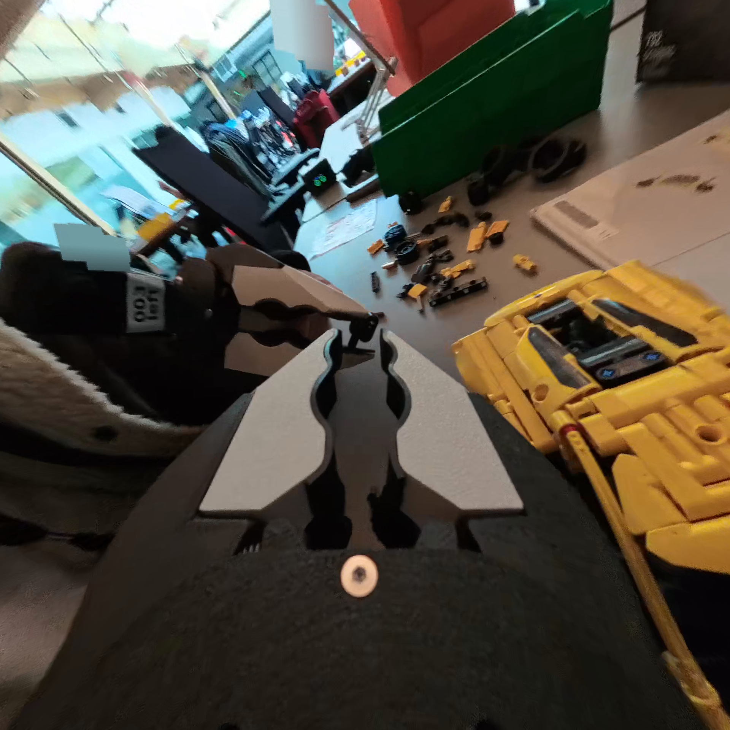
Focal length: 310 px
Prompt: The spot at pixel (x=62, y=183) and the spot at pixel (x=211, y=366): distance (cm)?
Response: That's roughly 671.4cm.

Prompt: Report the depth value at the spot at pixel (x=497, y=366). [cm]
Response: About 17.2cm from the camera.

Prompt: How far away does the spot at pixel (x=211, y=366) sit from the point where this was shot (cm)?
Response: Estimated at 20.5cm.

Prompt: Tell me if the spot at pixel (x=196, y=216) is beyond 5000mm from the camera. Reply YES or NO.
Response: NO

